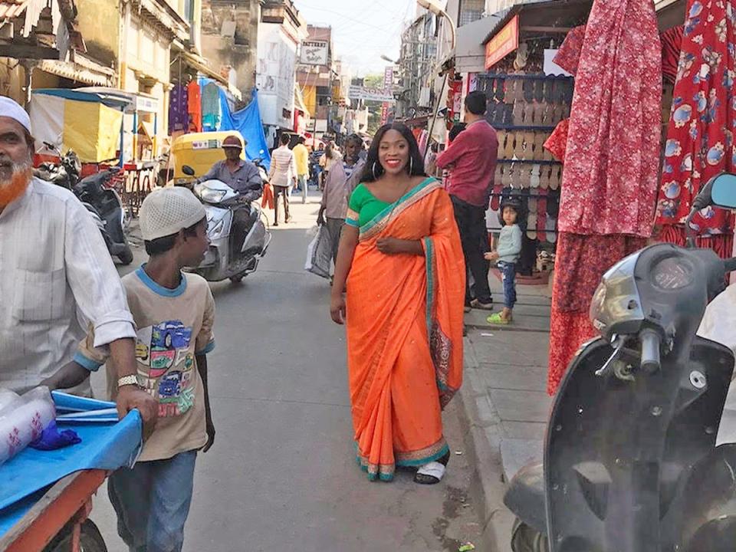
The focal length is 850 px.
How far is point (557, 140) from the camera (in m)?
5.09
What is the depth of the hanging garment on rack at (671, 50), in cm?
483.6
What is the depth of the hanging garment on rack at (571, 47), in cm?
490.2
